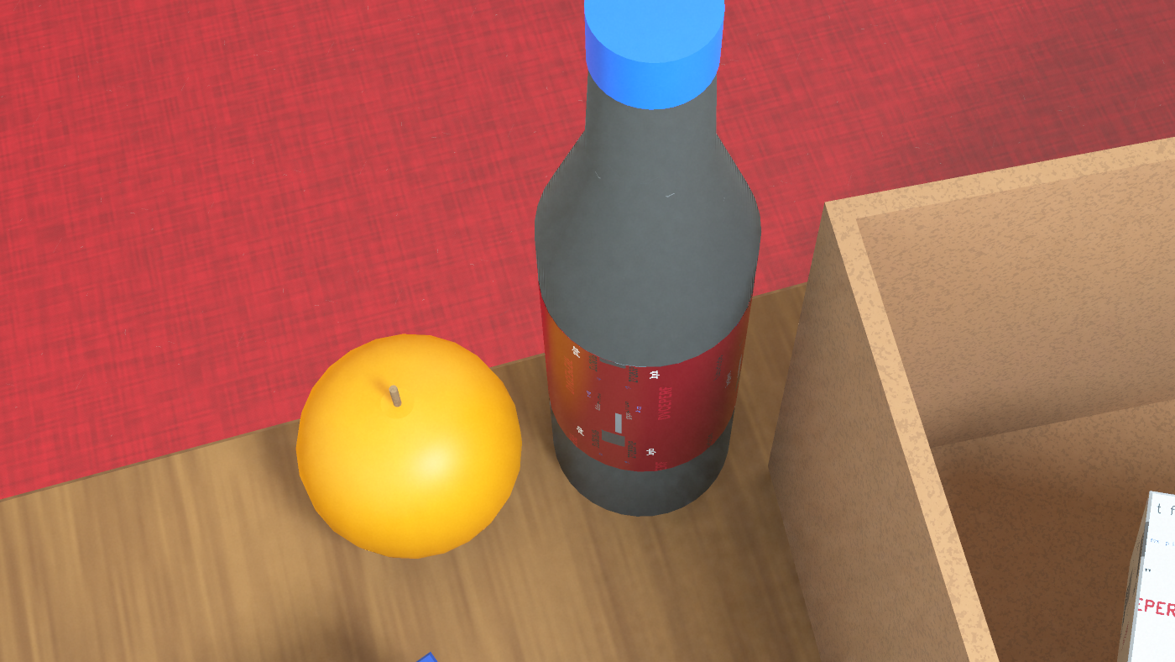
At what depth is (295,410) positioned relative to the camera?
1.503m

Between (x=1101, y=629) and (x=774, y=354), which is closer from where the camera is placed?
(x=1101, y=629)

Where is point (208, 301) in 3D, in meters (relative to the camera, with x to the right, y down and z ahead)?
(-0.361, -0.028, 1.556)

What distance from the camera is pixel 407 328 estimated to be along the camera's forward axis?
1.540 metres

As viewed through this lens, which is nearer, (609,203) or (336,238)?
(609,203)

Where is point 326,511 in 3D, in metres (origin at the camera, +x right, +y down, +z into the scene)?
(-0.080, 0.055, 0.500)

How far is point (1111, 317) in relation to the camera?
48.0 cm

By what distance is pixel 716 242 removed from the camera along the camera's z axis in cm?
40.6

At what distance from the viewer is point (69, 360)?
5.021ft

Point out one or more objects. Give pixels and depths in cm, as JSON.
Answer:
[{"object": "bottle", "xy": [646, 264], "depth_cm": 40.3}]

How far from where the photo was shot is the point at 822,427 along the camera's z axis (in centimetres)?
44.9

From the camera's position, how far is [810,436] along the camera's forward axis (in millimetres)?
468

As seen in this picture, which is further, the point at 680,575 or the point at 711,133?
the point at 680,575

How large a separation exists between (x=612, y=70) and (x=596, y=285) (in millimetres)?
77

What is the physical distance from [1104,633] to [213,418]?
1.107m

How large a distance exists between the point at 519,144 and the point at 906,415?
1283mm

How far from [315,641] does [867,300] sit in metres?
0.233

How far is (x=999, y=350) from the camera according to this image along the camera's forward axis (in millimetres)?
485
